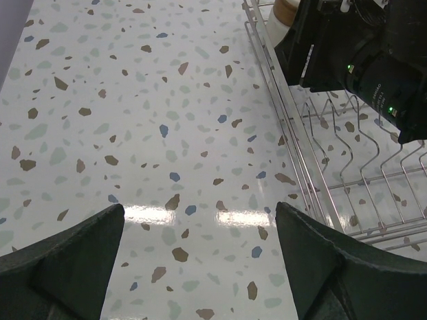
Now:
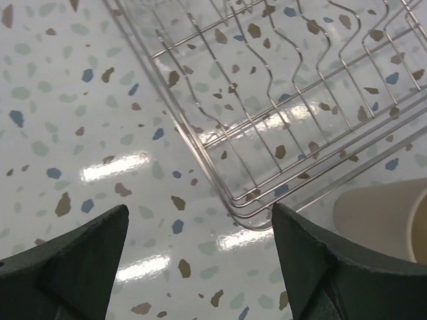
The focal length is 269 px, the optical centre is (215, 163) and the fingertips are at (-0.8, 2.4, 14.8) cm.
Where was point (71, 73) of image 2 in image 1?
[211, 114]
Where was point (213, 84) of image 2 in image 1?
[312, 153]
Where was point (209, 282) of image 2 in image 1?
[270, 311]
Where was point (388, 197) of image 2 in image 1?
out of view
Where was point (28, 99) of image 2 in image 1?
[176, 121]
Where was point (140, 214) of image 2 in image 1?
[230, 232]
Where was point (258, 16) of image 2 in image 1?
[355, 118]
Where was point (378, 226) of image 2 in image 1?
out of view
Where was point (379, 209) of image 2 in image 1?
out of view
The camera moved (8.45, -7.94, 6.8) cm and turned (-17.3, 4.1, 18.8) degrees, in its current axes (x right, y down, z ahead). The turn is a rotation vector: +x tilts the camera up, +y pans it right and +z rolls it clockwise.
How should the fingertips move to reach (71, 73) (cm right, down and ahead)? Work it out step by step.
Match in image 1: (211, 114)
Lens distortion: small
With the camera's turn undone = (211, 114) rotated by (17.3, -4.1, -18.8) degrees = (159, 31)
Shift in x = 159 - 71 = 88 px
Pixels from centre = 159 - 215 = -56 px
Depth = (focal length * move right - pixels from centre * move ahead) / shift = (269 * 8.45 - (-56) * 6.8) / 88 = (2273.05 - (-380.8)) / 88 = 2653.85 / 88 = 30.2 cm
Right of the camera ~ -16.5 cm
Down from the camera ~ -10.2 cm
Offset = (right, down, depth) - fingertips = (-16.5, -10.2, 30.2) - (-0.8, 2.4, 14.8) = (-15.7, -12.6, 15.4) cm
Between the fingers? no
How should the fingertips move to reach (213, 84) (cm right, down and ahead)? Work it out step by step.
Match in image 1: (312, 153)
Lens distortion: small
With the camera's turn undone = (312, 153) rotated by (17.3, -4.1, -18.8) degrees = (275, 41)
Shift in x = 275 - 213 = 62 px
Pixels from centre = 275 - 215 = 60 px
Depth = (focal length * move right - pixels from centre * move ahead) / shift = (269 * 8.45 - 60 * 6.8) / 62 = (2273.05 - 408) / 62 = 1865.05 / 62 = 30.1 cm
Right of the camera = (x - centre x) * depth / focal length = (213 - 215) * 30.1 / 269 = -0.2 cm
Down from the camera = (y - centre y) * depth / focal length = (84 - 163) * 30.1 / 269 = -8.8 cm
Offset = (right, down, depth) - fingertips = (-0.2, -8.8, 30.1) - (-0.8, 2.4, 14.8) = (0.6, -11.2, 15.3) cm
Between the fingers? no
